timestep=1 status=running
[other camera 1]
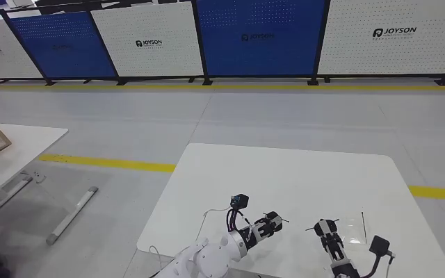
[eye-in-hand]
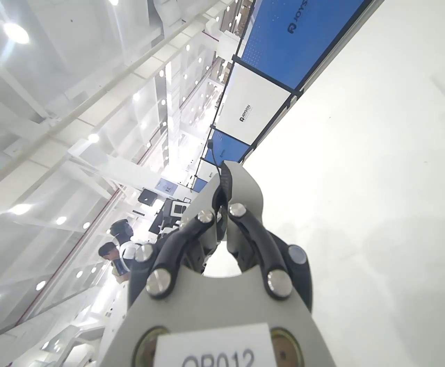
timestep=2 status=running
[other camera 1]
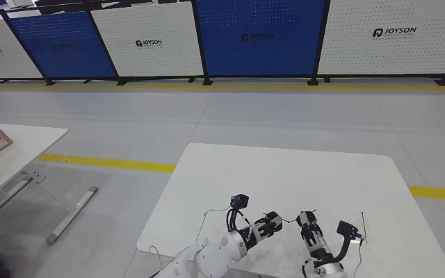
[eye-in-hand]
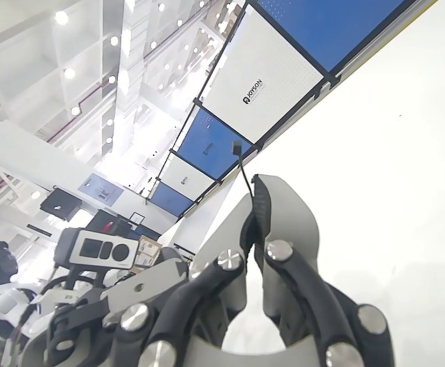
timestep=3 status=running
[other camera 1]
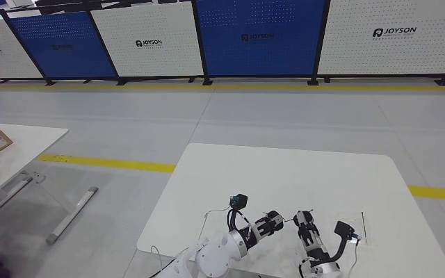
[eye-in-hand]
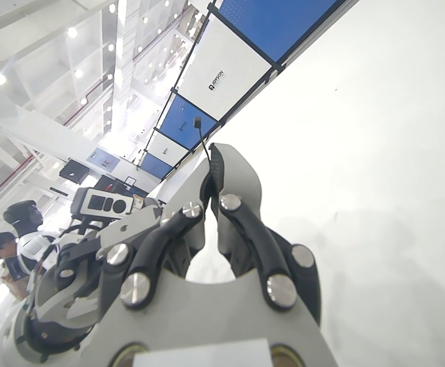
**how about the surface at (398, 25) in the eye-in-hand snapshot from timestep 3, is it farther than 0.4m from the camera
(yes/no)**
No.

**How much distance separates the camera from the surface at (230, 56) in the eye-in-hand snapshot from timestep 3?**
Roughly 2.24m.

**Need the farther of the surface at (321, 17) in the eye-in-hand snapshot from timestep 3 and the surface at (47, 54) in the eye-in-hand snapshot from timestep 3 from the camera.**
The surface at (47, 54) in the eye-in-hand snapshot from timestep 3.

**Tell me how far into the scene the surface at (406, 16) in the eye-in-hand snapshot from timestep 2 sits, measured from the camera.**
Roughly 1.67m.

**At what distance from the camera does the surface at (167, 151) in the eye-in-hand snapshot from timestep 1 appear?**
Roughly 8.90m.

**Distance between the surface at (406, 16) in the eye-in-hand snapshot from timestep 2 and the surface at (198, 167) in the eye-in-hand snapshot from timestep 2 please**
Roughly 3.19m.

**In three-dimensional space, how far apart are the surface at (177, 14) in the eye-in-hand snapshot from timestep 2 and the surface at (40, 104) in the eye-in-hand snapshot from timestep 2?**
Roughly 4.79m.

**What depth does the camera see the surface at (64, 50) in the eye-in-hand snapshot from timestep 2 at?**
Roughly 6.95m.

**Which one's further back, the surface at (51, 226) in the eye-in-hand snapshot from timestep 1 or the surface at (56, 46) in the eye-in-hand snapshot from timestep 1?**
The surface at (51, 226) in the eye-in-hand snapshot from timestep 1.

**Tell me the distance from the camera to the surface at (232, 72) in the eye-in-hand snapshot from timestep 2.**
Roughly 2.69m.

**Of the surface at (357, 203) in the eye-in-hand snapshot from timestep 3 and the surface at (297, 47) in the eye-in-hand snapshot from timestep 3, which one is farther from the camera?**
The surface at (297, 47) in the eye-in-hand snapshot from timestep 3.

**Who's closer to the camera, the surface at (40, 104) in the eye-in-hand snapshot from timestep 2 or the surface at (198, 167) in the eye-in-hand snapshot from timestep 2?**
The surface at (198, 167) in the eye-in-hand snapshot from timestep 2.

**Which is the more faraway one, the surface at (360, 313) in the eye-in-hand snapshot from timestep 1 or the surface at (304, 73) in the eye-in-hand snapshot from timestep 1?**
The surface at (304, 73) in the eye-in-hand snapshot from timestep 1.

